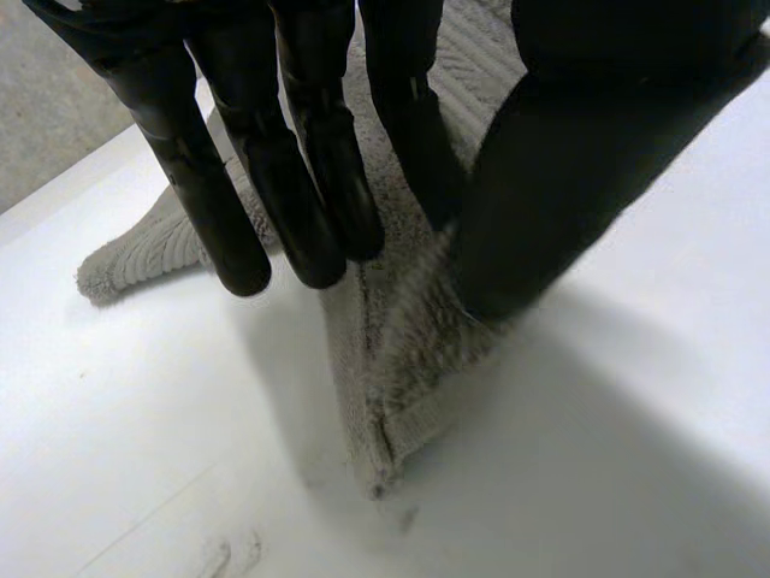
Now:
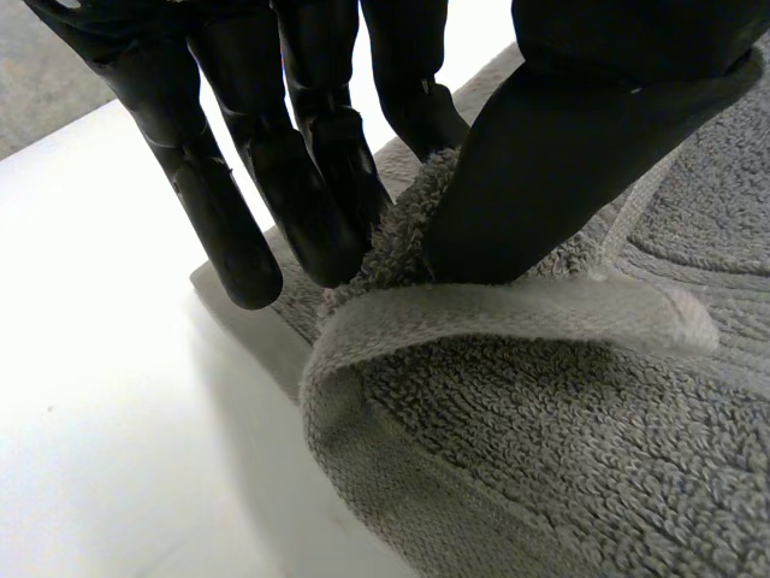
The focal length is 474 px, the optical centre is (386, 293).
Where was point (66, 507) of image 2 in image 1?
[79, 466]
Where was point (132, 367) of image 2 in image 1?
[151, 337]
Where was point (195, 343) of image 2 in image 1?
[206, 313]
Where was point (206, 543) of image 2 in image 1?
[188, 505]
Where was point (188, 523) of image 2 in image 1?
[175, 485]
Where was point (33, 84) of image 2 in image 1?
[102, 88]
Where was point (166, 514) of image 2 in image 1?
[158, 476]
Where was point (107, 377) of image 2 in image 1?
[129, 347]
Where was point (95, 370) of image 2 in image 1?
[120, 340]
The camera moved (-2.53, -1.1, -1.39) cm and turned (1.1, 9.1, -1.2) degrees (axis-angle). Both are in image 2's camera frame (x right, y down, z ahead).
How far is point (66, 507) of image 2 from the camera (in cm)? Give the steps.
Same point in image 1: (79, 466)
Lens distortion: small
With the camera's turn undone = (79, 466) rotated by (-1.1, -9.1, 1.2) degrees = (-49, 492)
Parallax in x = -49 − 66 = -115 px
Pixels from centre = -49 − 386 = -435 px
Depth = (focal length × move right − pixels from centre × move ahead) ÷ parallax = (474 × (-2.53) − (-435) × (-1.39)) ÷ (-115) = (-1199.22 − 604.65) ÷ (-115) = -1803.87 ÷ (-115) = 15.7 cm
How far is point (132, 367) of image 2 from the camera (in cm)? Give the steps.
Same point in image 1: (151, 337)
Lens distortion: small
With the camera's turn undone = (151, 337) rotated by (-1.1, -9.1, 1.2) degrees = (47, 345)
Parallax in x = 47 − 132 = -85 px
Pixels from centre = 47 − 386 = -339 px
Depth = (focal length × move right − pixels from centre × move ahead) ÷ parallax = (474 × (-2.53) − (-339) × (-1.39)) ÷ (-85) = (-1199.22 − 471.21) ÷ (-85) = -1670.43 ÷ (-85) = 19.7 cm
